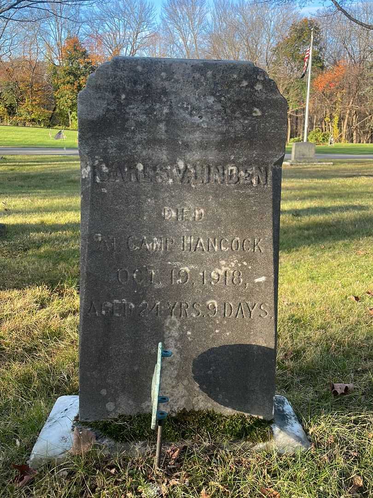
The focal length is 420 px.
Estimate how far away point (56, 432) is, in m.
2.326
